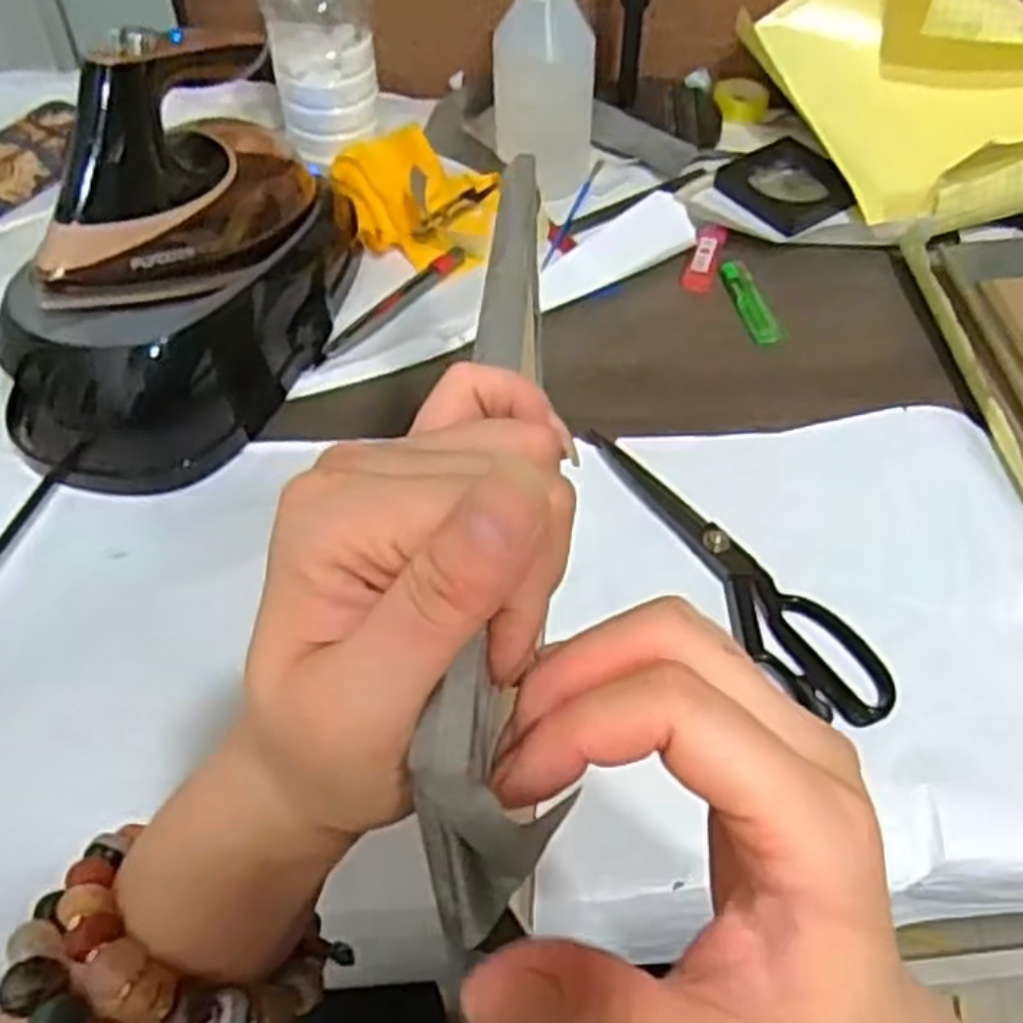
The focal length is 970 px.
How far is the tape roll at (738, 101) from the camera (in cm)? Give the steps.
Opposite edges: (713, 98), (770, 98)
True size ≈ 5.2 cm
Size in pixels = 770 - 713 = 57 px
Depth = focal length · true size / size in pixels = 970 · 5.2 / 57 = 88.5 cm
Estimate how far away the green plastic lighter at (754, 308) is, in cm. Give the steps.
Opposite edges: (725, 260), (773, 344)
True size ≈ 7.4 cm
Size in pixels = √((773 - 725)² + (344 - 260)²) = 97 px
Depth = focal length · true size / size in pixels = 970 · 7.4 / 97 = 74.0 cm
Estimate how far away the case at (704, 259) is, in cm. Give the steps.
Opposite edges: (713, 224), (693, 293)
True size ≈ 5.6 cm
Size in pixels = √((713 - 693)² + (293 - 224)²) = 72 px
Depth = focal length · true size / size in pixels = 970 · 5.6 / 72 = 75.4 cm
